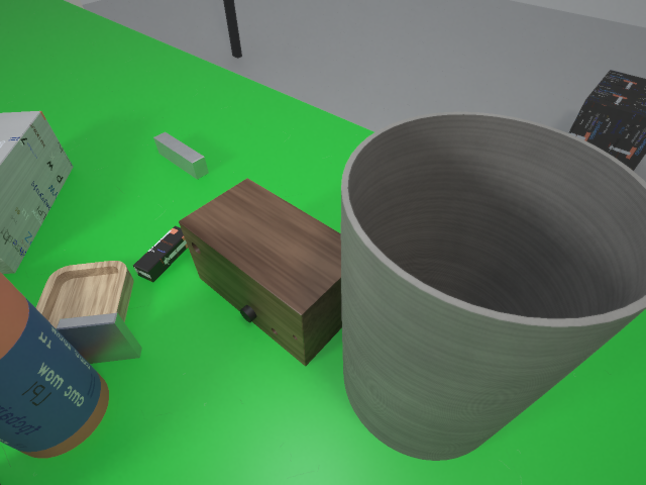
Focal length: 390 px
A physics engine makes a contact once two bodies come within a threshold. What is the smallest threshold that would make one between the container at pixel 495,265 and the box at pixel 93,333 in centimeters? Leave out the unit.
16
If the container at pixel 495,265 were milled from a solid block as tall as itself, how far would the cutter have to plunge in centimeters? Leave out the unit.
18
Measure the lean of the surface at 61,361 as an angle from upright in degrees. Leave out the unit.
0
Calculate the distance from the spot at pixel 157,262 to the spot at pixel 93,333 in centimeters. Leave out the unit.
9
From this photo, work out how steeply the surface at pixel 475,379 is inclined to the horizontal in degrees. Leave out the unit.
88
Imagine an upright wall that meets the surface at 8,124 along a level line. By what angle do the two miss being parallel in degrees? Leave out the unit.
90
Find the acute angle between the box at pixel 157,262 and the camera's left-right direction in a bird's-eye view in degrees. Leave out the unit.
64
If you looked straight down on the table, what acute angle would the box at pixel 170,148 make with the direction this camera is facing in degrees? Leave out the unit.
48
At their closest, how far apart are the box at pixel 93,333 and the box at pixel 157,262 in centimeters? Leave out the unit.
7
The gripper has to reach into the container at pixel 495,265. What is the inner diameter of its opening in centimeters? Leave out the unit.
13
